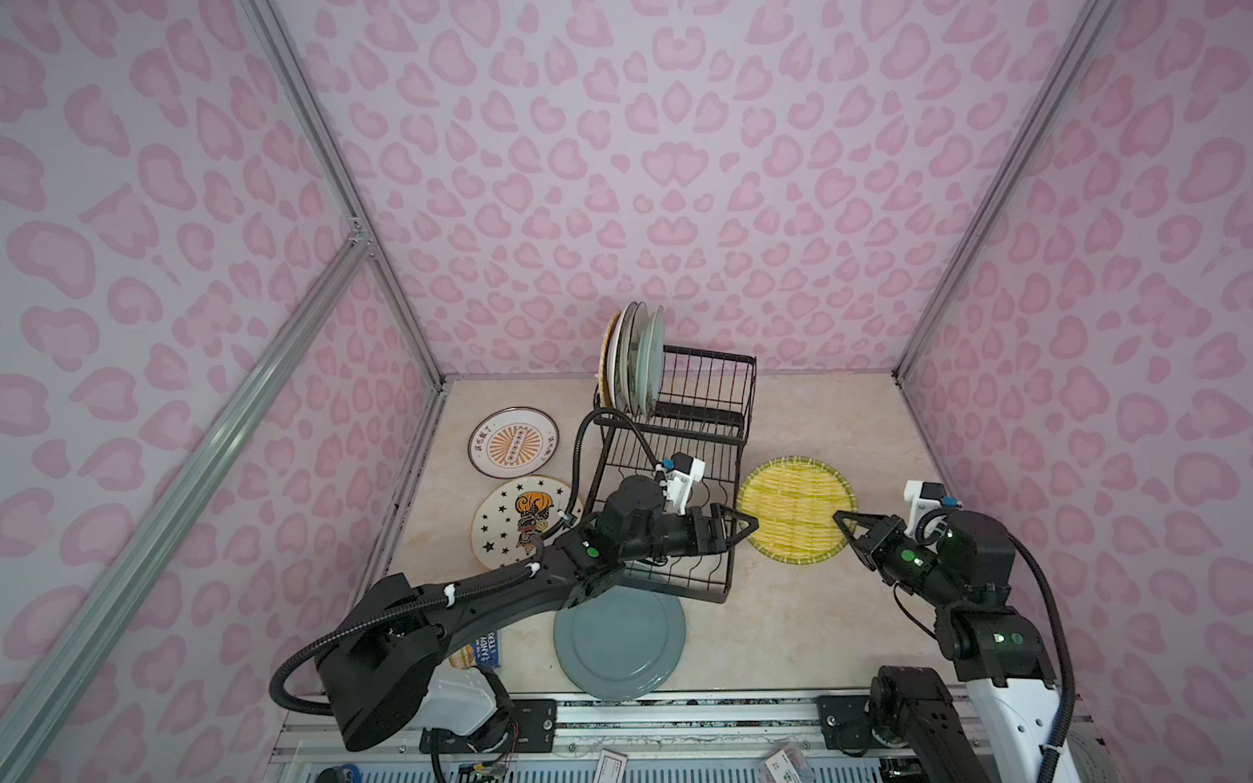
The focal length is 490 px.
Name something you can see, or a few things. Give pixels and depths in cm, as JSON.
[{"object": "diagonal aluminium frame bar", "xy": [354, 250], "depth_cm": 89.6}, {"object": "aluminium front rail", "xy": [622, 725], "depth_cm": 76.4}, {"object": "white plate orange sunburst", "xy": [507, 442], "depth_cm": 109.2}]
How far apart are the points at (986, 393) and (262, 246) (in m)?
1.300
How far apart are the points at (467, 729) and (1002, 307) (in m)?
1.141
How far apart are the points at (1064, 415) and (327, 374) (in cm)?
126.4
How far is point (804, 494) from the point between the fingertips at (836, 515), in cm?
5.9
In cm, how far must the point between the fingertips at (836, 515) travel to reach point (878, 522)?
7.2
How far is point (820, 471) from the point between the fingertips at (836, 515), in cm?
7.4
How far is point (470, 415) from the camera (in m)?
1.154
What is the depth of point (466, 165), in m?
0.878
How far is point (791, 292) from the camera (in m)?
1.092
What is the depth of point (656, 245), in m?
1.000
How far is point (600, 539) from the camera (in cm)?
63.4
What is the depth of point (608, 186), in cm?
91.6
